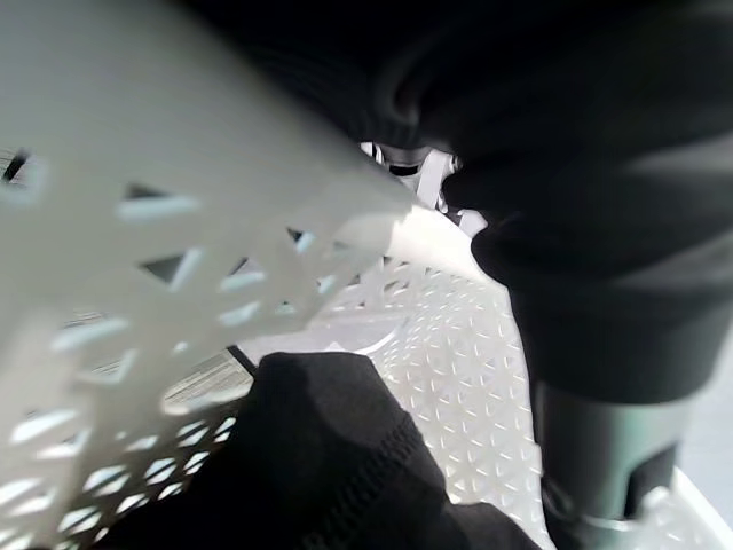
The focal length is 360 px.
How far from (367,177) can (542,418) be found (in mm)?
69

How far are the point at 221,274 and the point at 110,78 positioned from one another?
3.0cm

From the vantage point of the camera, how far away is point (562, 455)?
0.276 ft

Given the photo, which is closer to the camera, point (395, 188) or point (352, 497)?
point (352, 497)

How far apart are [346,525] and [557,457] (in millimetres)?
55

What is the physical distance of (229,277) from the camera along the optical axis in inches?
2.53

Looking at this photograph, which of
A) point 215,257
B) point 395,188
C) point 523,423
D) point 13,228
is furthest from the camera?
point 523,423

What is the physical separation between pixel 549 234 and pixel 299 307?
0.053 metres

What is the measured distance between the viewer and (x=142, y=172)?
4.9cm

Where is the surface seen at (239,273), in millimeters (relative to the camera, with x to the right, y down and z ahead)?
(-25, -4, 66)

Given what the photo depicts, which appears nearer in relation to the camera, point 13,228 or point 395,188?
point 13,228

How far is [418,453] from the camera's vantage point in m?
0.076

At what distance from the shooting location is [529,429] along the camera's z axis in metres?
0.191

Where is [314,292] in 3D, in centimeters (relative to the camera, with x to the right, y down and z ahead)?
(-1.4, -0.1, 8.3)

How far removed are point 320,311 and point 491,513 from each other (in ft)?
0.199

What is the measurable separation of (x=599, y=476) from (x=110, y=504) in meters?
0.106

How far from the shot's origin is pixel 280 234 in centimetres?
6.6

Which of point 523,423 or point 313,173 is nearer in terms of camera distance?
point 313,173

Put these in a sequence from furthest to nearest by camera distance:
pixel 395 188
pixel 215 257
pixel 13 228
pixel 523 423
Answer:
pixel 523 423 > pixel 395 188 > pixel 215 257 > pixel 13 228

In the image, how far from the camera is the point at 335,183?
0.227 feet

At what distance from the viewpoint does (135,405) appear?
0.207 feet

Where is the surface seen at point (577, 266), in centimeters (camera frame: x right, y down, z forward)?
(3.1, -0.4, 5.4)

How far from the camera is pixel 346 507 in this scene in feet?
0.211
